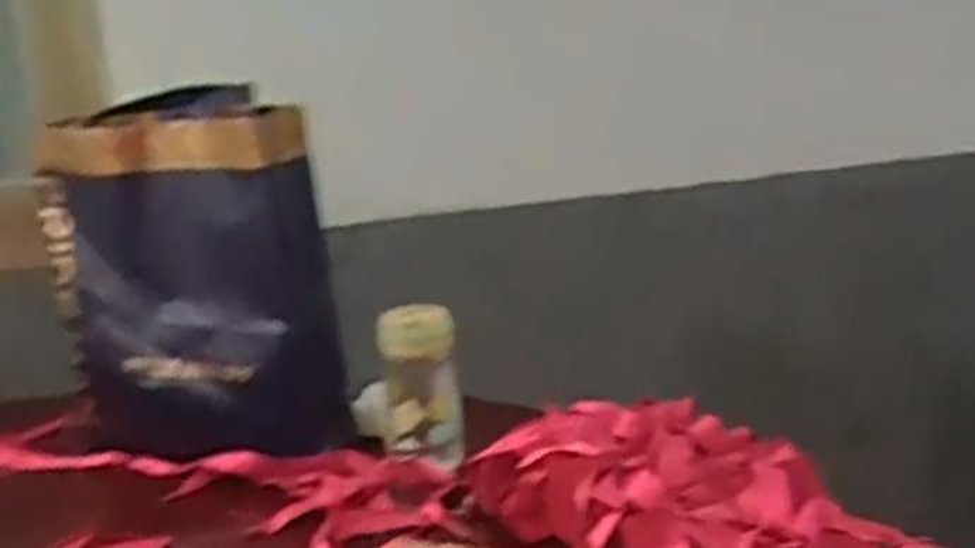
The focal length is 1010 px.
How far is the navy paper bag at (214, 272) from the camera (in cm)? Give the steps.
Endpoints: (157, 95), (219, 451)
Actual size ≈ 35.0 cm
Size in the image = √((219 - 157)² + (451 - 95)²) = 361 px
Distance from the camera = focal length · actual size / size in the image = 1010 · 35.0 / 361 = 97.9 cm
